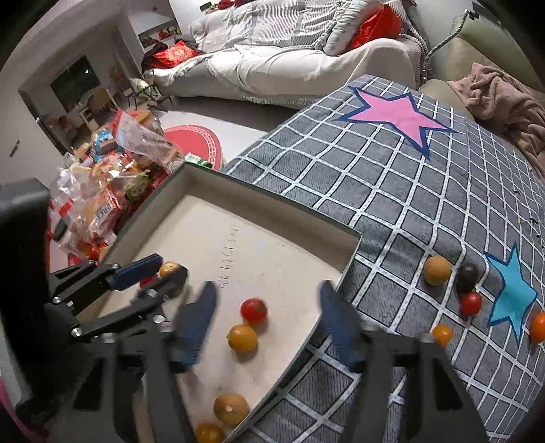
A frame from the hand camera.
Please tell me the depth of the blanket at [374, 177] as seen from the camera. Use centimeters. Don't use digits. Twenty-one centimetres.
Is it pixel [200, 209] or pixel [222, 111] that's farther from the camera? Pixel [222, 111].
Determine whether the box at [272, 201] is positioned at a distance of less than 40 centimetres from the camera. Yes.
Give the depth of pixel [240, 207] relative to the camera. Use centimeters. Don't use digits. Twenty-one centimetres.
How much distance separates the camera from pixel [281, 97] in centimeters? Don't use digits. Ninety-eight centimetres.
